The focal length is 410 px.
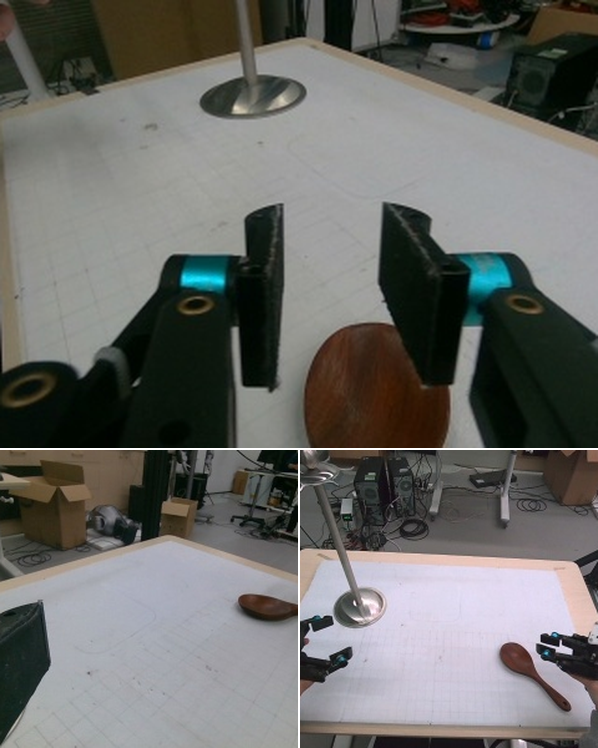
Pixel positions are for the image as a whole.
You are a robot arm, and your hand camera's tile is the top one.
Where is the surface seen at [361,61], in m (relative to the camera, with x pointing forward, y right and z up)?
(0.664, 0.102, 0.267)

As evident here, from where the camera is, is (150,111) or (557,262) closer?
(557,262)

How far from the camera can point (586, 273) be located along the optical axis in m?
0.28

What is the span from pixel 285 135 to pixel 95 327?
289mm

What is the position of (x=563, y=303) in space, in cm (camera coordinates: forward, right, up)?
(26.3, 17.0, -5.1)

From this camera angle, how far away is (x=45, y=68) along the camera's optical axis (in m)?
2.23

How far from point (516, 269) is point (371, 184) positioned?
1.002 feet

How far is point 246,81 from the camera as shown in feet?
1.82

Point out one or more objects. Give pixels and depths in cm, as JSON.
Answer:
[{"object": "spoon bowl", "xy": [376, 396], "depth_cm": 20.6}]

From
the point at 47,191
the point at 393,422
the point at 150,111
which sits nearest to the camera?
the point at 393,422

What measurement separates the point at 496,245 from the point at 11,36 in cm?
227.7

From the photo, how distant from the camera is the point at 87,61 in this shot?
2.18 meters

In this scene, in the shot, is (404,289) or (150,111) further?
(150,111)

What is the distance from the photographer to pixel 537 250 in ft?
0.99

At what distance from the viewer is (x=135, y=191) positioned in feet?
1.30

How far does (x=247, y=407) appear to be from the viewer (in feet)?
0.72

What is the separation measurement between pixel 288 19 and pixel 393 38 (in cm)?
74.4

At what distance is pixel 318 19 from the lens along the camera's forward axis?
2.02m
